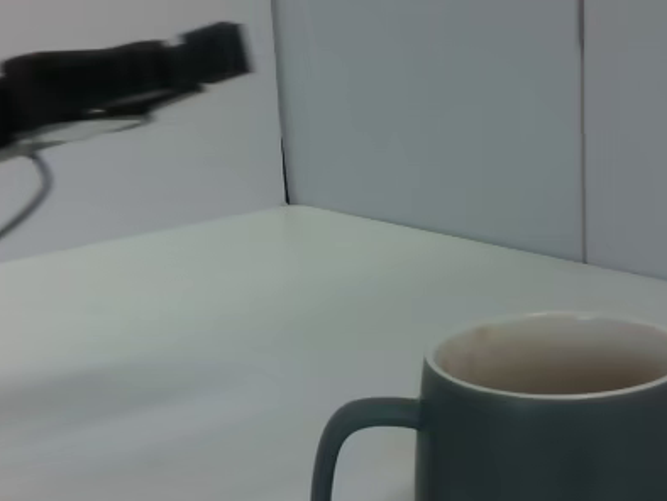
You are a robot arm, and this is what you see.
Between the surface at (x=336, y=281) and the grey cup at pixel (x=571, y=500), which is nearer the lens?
The grey cup at pixel (x=571, y=500).
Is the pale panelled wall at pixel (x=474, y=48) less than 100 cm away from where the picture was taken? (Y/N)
Y.
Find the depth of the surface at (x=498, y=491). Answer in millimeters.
296 mm.
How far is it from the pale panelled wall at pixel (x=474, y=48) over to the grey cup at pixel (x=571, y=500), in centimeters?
56.5 cm.
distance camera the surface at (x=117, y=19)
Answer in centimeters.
94.7 cm.
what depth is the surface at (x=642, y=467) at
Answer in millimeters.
290 mm.
